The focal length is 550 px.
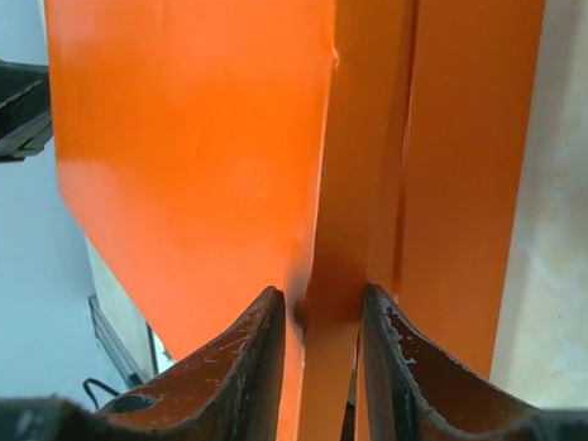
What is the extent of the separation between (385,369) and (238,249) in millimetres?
81

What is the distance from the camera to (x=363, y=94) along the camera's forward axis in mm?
121

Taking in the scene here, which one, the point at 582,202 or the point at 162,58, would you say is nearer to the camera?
the point at 582,202

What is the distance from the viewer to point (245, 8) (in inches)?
5.68

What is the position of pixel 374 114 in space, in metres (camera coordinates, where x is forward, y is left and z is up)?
(0.124, -0.019, 0.024)

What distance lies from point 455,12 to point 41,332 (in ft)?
3.00

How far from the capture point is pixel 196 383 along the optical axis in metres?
0.08

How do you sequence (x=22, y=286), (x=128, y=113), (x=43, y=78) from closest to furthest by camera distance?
1. (x=128, y=113)
2. (x=43, y=78)
3. (x=22, y=286)

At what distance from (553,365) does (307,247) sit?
0.10 meters

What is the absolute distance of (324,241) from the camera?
13.0cm

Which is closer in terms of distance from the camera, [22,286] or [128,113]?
[128,113]

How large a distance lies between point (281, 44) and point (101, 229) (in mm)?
207

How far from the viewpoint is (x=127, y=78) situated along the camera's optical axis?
23.7cm

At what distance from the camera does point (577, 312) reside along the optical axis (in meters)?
0.16

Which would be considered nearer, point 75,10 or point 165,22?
point 165,22

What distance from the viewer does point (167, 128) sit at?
0.669ft

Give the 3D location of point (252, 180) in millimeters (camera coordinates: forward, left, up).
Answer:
(153, 11, 11)

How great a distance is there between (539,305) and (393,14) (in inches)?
4.23

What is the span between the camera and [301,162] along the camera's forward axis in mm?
130

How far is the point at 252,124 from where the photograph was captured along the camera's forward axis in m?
0.15

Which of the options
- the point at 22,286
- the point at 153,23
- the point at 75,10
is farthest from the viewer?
the point at 22,286

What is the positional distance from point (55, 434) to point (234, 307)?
0.14m

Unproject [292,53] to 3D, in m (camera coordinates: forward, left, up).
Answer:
(0.128, 0.000, 0.039)
